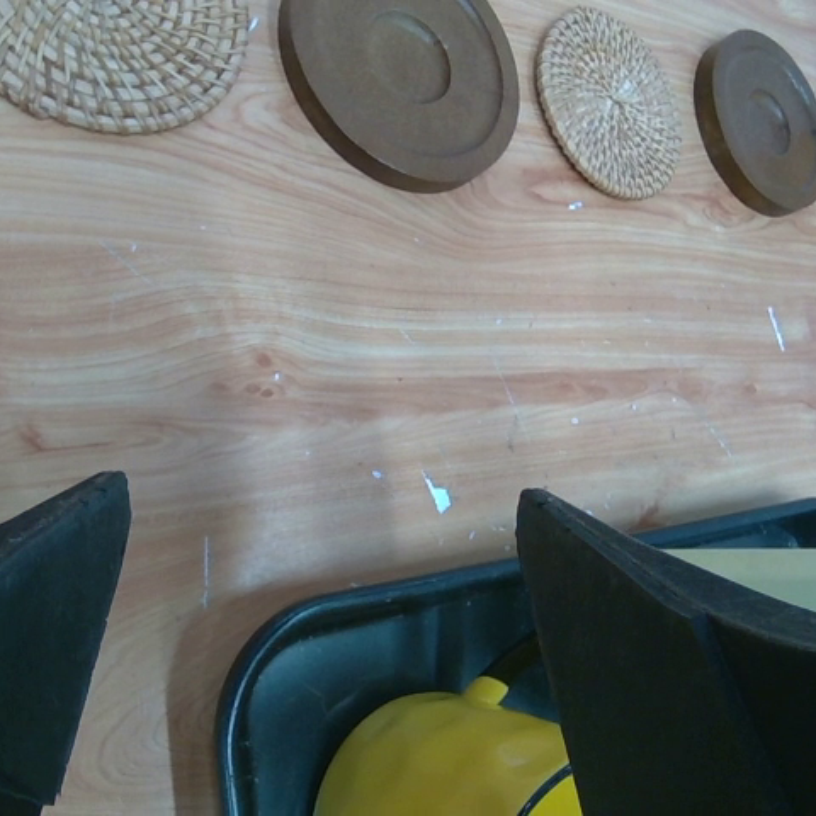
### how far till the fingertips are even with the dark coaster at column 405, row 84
19.5 cm

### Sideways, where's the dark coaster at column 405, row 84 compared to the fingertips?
3.0 cm right

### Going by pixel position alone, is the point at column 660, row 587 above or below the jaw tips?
below

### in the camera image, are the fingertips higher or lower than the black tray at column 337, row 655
higher

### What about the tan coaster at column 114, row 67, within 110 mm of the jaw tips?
no

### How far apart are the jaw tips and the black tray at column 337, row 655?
9.8 cm

